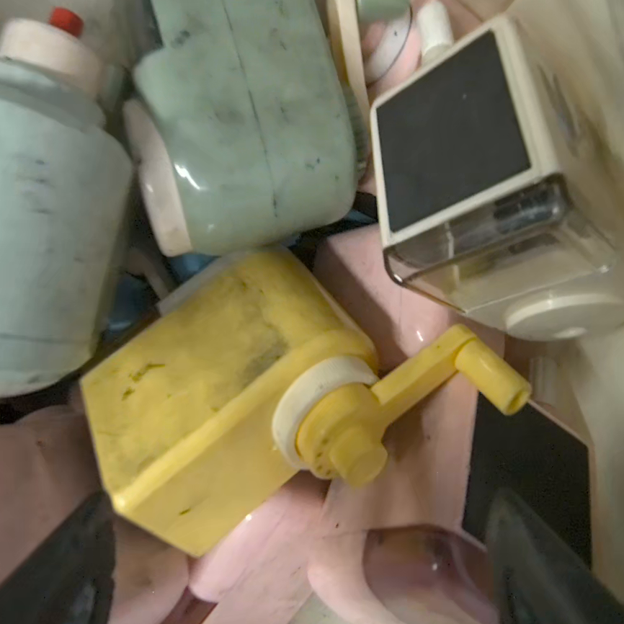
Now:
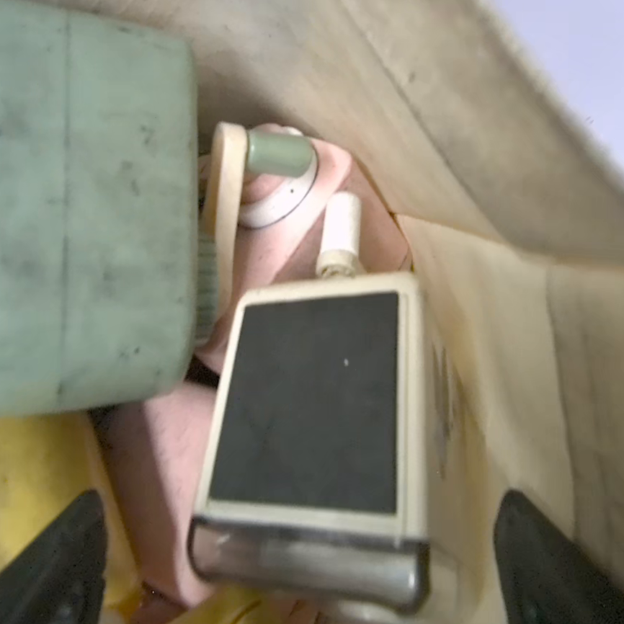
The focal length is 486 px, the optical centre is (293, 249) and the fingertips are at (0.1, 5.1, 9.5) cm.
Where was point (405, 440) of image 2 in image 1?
[524, 115]
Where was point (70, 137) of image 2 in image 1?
[232, 23]
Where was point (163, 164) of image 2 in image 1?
[297, 23]
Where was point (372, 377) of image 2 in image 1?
[487, 93]
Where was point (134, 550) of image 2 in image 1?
[356, 331]
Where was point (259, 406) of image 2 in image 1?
[408, 159]
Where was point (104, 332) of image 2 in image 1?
[293, 150]
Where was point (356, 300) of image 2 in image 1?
[460, 54]
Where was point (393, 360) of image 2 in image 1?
[501, 73]
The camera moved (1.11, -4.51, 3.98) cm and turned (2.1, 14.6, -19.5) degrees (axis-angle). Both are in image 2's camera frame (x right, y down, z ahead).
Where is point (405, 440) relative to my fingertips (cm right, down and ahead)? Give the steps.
Match in image 1: (524, 115)
Lens distortion: small, but non-square pixels can throw off triangulation
Depth ≈ 9.3 cm
Right of the camera ≈ 2.1 cm
Down from the camera ≈ 3.4 cm
From the fingertips = (right, down, depth) - fingertips = (2.1, 3.4, 9.3) - (0.1, 5.1, 9.5) = (2.0, -1.7, -0.2) cm
If I closed now, would that point be between the fingertips? maybe
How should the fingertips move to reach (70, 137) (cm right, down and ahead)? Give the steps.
Match in image 1: (232, 23)
Lens distortion: small, but non-square pixels can throw off triangulation
Depth ≈ 10.5 cm
Right of the camera = (x - centre x) × depth / focal length = (70 - 293) × 10.5 / 486 = -4.8 cm
Down from the camera = (y - centre y) × depth / focal length = (137 - 249) × 10.5 / 486 = -2.4 cm
From the fingertips = (right, down, depth) - fingertips = (-4.8, -2.4, 10.5) - (0.1, 5.1, 9.5) = (-4.9, -7.5, 1.0) cm
If I closed now, would that point be between the fingertips? no
